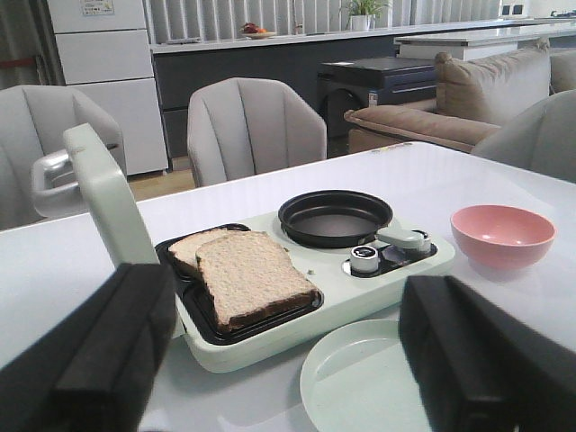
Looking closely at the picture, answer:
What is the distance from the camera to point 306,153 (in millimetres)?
1513

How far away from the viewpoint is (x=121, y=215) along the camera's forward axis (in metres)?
0.33

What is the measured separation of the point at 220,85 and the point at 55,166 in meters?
1.11

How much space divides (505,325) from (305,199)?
2.038 ft

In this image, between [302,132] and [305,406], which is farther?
[302,132]

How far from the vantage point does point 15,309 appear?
59.4cm

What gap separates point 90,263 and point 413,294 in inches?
27.17

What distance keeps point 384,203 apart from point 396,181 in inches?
12.32

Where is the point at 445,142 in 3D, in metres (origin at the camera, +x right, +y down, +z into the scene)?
(0.590, -0.200, 1.665)

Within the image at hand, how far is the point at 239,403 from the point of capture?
1.401ft

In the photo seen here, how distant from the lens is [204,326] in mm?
450

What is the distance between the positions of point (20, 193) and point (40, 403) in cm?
171.1

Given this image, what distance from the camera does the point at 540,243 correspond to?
0.57 meters

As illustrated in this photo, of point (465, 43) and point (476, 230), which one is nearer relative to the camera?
point (476, 230)

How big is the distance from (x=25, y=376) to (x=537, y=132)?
1213 mm

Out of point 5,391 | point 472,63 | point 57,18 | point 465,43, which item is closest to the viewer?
point 5,391

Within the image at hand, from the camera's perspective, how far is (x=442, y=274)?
0.55 m

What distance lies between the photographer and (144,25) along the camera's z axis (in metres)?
3.03

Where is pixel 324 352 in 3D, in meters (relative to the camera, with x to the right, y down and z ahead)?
(0.037, 0.164, 0.464)

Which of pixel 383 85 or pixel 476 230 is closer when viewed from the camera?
pixel 476 230

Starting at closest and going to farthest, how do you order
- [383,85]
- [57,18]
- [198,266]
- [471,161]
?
[198,266] → [471,161] → [383,85] → [57,18]

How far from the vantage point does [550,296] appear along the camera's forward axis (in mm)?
560

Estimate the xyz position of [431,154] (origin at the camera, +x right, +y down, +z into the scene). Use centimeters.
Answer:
(36.3, -10.6, 112.7)
